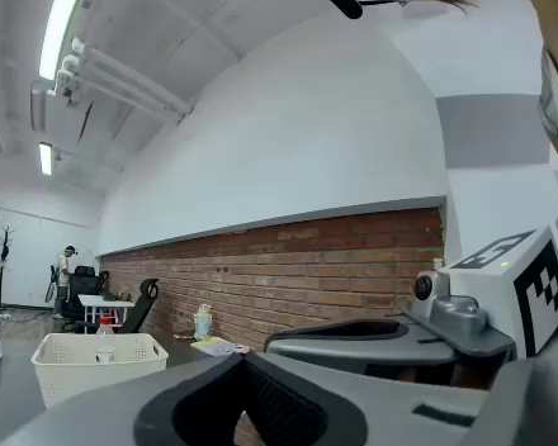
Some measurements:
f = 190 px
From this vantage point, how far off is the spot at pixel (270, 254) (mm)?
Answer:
1000 millimetres
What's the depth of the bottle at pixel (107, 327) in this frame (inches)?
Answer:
13.8 inches
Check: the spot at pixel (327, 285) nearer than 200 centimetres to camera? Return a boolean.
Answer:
true
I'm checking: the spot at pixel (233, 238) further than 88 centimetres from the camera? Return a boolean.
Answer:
true
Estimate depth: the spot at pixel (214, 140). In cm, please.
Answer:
137.3 centimetres
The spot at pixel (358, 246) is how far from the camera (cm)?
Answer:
80.1 centimetres
